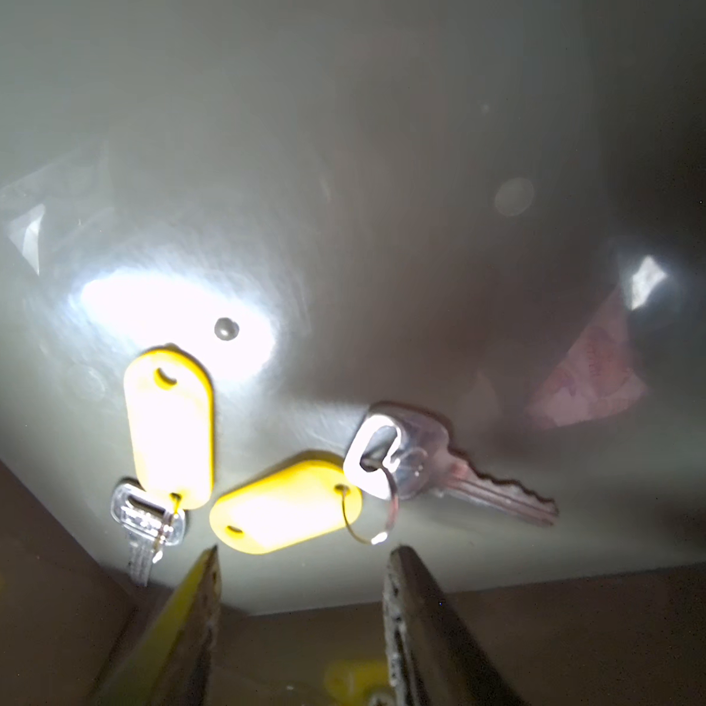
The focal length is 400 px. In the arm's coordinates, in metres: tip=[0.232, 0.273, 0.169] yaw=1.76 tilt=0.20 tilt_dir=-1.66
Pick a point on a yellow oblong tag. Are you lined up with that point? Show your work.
Yellow oblong tag: at (169, 393)
Where the gripper would land: (320, 518)
Gap right in the image ≈ -0.037 m
Gap up in the image ≈ 0.035 m
Image right, in the arm's axes = (cos(yaw), sin(yaw)) = (cos(1.76), sin(1.76)) = (-0.188, 0.982)
Image up, in the arm's axes = (-sin(yaw), cos(yaw)) = (-0.982, -0.188)
Move = gap right * image right + gap up * image up = -0.037 * (-0.188, 0.982) + 0.035 * (-0.982, -0.188) = (-0.027, -0.043) m
Target = tip + move = (0.232, 0.273) + (-0.027, -0.043) = (0.205, 0.230) m
Length of the move = sqrt((-0.027)^2 + (-0.043)^2) = 0.051 m
Lined up (within 0.02 m)? 0.051 >= 0.02, so no
